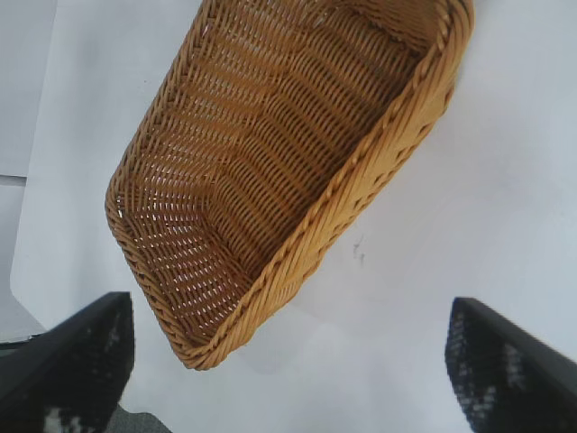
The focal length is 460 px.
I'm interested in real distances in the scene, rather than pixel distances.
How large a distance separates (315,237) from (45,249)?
20.29 inches

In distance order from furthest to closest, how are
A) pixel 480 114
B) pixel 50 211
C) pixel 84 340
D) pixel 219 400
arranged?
1. pixel 50 211
2. pixel 219 400
3. pixel 480 114
4. pixel 84 340

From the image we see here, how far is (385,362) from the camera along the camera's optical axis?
0.319 m

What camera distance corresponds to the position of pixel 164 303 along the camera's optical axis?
344 mm

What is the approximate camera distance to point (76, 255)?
0.591m

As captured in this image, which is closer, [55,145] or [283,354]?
[283,354]

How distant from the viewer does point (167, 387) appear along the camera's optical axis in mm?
464

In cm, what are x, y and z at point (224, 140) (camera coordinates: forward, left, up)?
(40.5, 5.9, 5.8)

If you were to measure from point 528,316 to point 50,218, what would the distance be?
601 millimetres

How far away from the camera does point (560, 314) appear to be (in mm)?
257

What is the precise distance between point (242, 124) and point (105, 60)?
0.282m

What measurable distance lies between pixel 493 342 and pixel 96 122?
0.579 meters

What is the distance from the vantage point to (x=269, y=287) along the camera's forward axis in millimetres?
283

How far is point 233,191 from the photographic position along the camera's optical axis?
0.419 m

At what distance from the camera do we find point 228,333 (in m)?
0.296

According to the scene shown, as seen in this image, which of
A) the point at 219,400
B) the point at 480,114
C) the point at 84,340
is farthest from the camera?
the point at 219,400

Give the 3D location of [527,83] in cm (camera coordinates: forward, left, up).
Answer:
(27.5, -13.9, 7.2)

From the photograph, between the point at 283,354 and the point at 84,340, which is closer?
the point at 84,340

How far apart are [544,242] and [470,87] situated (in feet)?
0.347

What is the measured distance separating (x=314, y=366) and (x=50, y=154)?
0.503 meters

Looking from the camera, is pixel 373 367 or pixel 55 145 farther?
pixel 55 145

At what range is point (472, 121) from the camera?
29.4 cm

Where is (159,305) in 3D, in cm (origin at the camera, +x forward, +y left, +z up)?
(34.5, 9.8, -7.4)
